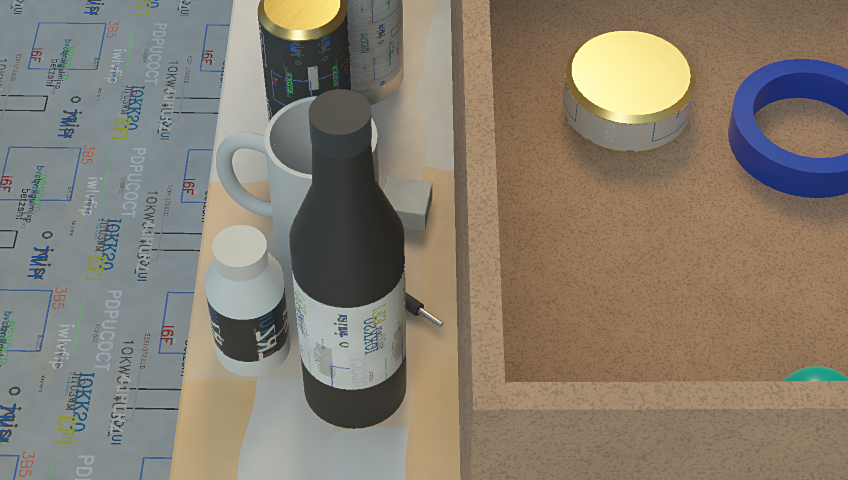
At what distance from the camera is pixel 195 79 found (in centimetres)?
242.3

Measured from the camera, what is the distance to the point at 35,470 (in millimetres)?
2006

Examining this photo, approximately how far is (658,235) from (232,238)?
0.917 feet

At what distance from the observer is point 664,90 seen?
42.32 inches

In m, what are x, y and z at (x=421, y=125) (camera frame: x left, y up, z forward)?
(0.002, 0.076, 1.107)

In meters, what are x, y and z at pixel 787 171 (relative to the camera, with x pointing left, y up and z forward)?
(-0.229, 0.043, 1.051)

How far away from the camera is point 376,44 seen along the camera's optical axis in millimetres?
1078

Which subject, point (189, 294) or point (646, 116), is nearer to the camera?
point (646, 116)

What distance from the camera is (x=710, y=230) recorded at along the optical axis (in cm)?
104.6

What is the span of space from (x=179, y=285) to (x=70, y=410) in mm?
227

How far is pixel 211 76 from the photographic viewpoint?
2427mm

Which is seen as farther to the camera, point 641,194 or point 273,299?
point 641,194

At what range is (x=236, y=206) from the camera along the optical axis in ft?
3.487

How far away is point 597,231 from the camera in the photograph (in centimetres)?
104.6

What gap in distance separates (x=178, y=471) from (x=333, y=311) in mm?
146

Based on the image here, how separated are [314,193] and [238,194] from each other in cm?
19.8

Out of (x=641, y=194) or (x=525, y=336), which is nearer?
(x=525, y=336)

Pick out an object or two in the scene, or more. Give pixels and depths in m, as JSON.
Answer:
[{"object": "can", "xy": [628, 91], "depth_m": 1.074}, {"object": "bottle", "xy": [348, 273], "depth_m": 0.848}]
